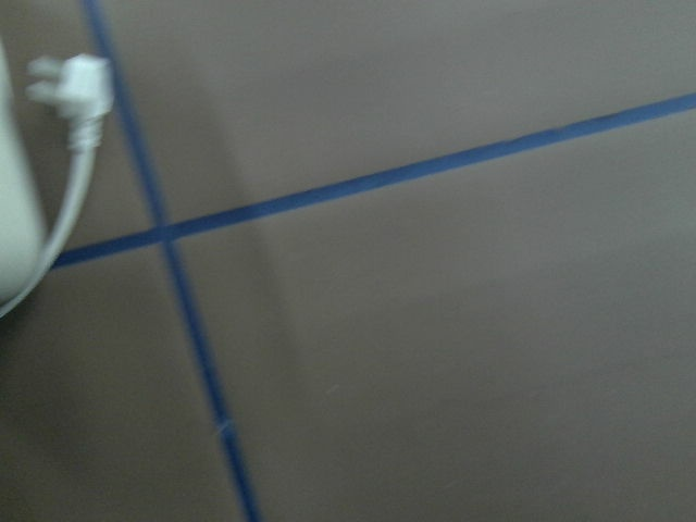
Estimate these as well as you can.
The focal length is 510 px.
Q: Quick sanity check: the spot at (310, 270) more than 10 cm out from the camera? (yes/no)
A: Yes.
Q: Camera distance of the spot at (81, 243)?
A: 31.7 cm.
Q: For this image, determine the depth of the spot at (661, 460).
A: 32.7 cm.
Q: Give me the depth of the spot at (370, 116).
A: 31.3 cm.
